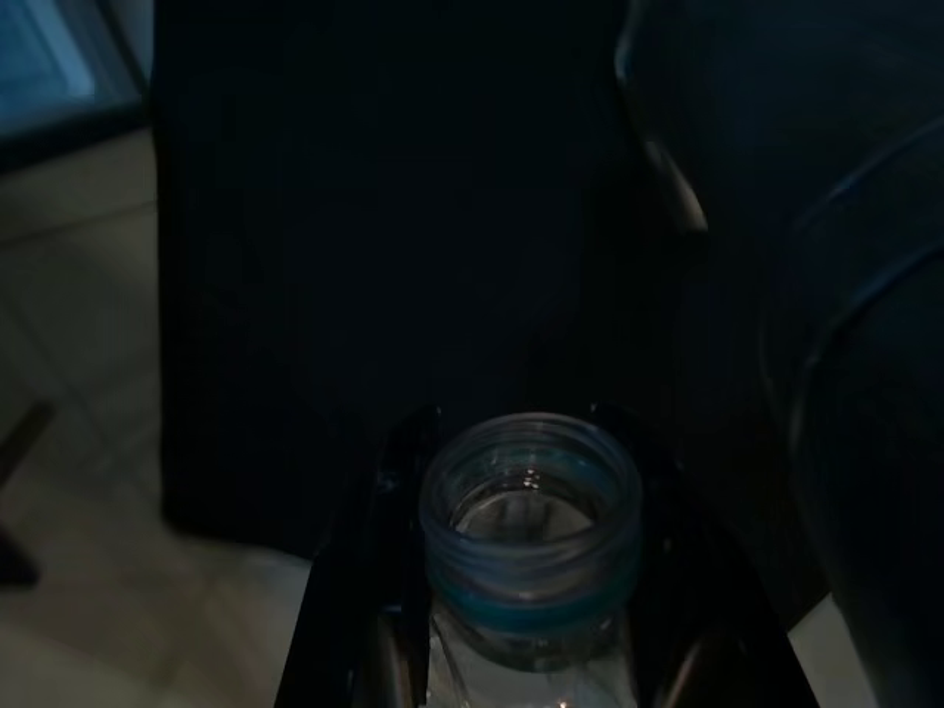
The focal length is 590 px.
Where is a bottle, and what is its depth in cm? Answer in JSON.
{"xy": [533, 497], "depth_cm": 8.6}
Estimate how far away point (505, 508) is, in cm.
8.5
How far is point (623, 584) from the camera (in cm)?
7.2
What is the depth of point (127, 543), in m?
0.82
